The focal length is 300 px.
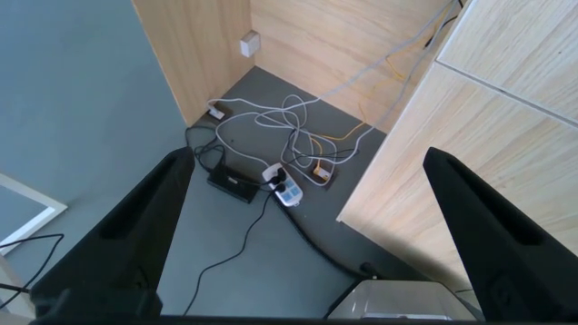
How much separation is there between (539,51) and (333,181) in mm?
807

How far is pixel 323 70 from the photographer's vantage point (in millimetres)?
1158

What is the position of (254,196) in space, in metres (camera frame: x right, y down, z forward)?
(-0.124, 0.121, 1.064)

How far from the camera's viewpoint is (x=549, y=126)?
40.4cm

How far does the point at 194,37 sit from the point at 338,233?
813 mm

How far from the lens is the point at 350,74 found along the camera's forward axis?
1.098 m

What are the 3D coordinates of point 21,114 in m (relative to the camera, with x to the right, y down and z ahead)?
(-1.068, -0.190, 1.197)

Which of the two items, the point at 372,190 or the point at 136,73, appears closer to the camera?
the point at 372,190

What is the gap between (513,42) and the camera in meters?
0.356

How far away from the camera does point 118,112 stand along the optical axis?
1230mm

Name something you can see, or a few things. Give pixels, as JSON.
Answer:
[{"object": "floor cables", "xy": [293, 137]}]

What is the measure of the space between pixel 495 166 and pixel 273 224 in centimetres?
70.2

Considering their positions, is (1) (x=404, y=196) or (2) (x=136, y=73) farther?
(2) (x=136, y=73)

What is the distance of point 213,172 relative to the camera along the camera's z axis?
3.563 ft

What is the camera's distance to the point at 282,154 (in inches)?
45.39

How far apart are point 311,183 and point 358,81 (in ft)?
1.355

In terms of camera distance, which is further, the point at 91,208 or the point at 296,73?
the point at 296,73

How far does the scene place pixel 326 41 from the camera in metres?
1.051
